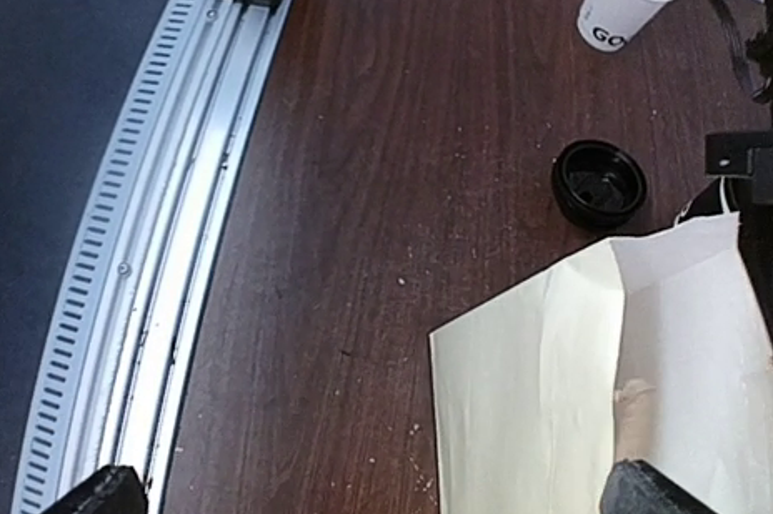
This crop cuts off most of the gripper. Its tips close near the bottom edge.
[INFO] gripper approach distance the metal rail located at (157, 260): 334 mm
[INFO] the bag located at (573, 393) left-right relation to gripper: right
[INFO] the metal rail located at (157, 260) left-right offset from the fingertips: left 177 mm
